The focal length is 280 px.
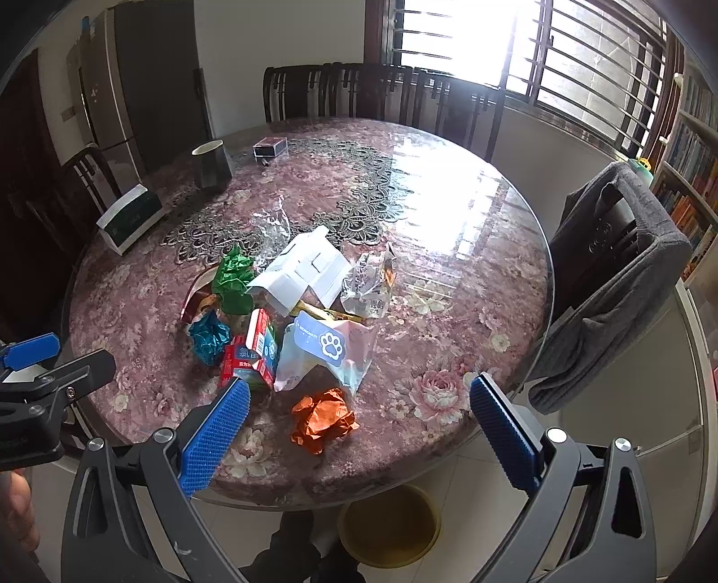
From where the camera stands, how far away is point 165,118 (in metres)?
1.09

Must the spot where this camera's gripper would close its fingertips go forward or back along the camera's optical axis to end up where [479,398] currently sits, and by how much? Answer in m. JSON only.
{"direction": "back", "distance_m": 0.030}

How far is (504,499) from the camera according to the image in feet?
2.48

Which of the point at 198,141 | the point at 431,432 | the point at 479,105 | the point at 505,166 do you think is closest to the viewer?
the point at 431,432

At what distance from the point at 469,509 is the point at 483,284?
0.91m

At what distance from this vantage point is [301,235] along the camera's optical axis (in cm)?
37.8

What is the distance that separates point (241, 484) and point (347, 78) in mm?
1471

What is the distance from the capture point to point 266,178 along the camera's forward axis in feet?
1.90

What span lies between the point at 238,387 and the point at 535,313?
414 mm

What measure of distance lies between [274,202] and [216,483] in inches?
19.36

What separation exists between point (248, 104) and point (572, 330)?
6.066 feet

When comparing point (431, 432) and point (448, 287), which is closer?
point (431, 432)

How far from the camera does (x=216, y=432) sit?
80 millimetres

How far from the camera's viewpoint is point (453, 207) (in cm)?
51.4

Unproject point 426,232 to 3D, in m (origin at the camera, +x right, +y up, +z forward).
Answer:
(0.121, 0.120, 0.462)

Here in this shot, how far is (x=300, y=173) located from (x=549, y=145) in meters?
1.12

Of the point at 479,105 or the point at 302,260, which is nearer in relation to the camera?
the point at 302,260

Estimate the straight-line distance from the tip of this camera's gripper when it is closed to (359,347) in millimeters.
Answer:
158

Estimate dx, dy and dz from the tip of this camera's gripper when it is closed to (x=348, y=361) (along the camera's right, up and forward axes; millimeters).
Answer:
(-10, -25, 148)

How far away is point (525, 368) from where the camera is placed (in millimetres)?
309

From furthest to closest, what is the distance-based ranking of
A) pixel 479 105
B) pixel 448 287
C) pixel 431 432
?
pixel 479 105, pixel 448 287, pixel 431 432

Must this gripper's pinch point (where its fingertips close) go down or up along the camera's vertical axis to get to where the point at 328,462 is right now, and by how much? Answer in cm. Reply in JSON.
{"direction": "down", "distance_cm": 12.8}

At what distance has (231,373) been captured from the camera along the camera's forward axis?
0.924 ft

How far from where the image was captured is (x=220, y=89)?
1214 millimetres

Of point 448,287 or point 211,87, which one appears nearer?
point 448,287

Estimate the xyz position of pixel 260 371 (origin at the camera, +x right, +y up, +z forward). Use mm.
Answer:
(-95, -69, 253)

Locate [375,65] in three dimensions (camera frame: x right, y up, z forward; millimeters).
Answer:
(84, 1073, 912)
